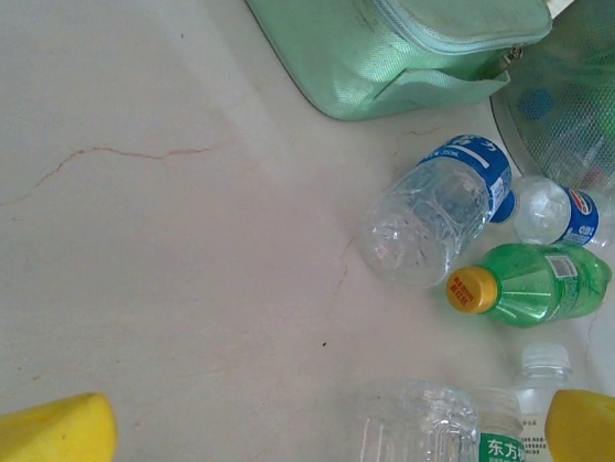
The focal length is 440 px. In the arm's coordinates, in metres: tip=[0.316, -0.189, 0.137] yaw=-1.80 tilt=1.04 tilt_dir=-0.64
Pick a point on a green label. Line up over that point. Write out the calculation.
Green label: pixel (504, 454)
Spot straight below the gripper: (169, 441)
Error right in the picture ~ 0.167 m
Error up in the picture ~ -0.004 m
Picture right, in the arm's axes = (cos(yaw), sin(yaw)) = (cos(-1.80), sin(-1.80)) = (-0.227, -0.974)
Picture up, in the arm's axes = (-sin(yaw), cos(yaw)) = (0.974, -0.227)
Move = error right * picture right + error up * picture up = 0.167 * (-0.227, -0.974) + (-0.004) * (0.974, -0.227) = (-0.042, -0.162) m
Target = tip + move = (0.316, -0.189) + (-0.042, -0.162) = (0.274, -0.351) m
Length of the move = sqrt((-0.042)**2 + (-0.162)**2) = 0.167 m
Lined up to begin with (within 0.02 m)? 0.167 >= 0.02, so no
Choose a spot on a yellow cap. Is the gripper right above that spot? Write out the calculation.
Yellow cap: pixel (472, 289)
Spot straight below the gripper: (169, 441)
Error right in the picture ~ 0.163 m
Error up in the picture ~ 0.091 m
Picture right, in the arm's axes = (cos(yaw), sin(yaw)) = (cos(-1.80), sin(-1.80)) = (-0.227, -0.974)
Picture up, in the arm's axes = (-sin(yaw), cos(yaw)) = (0.974, -0.227)
Move = error right * picture right + error up * picture up = 0.163 * (-0.227, -0.974) + 0.091 * (0.974, -0.227) = (0.052, -0.179) m
Target = tip + move = (0.316, -0.189) + (0.052, -0.179) = (0.368, -0.368) m
Length of the move = sqrt(0.052**2 + (-0.179)**2) = 0.186 m
Lined up (within 0.02 m)? 0.186 >= 0.02, so no
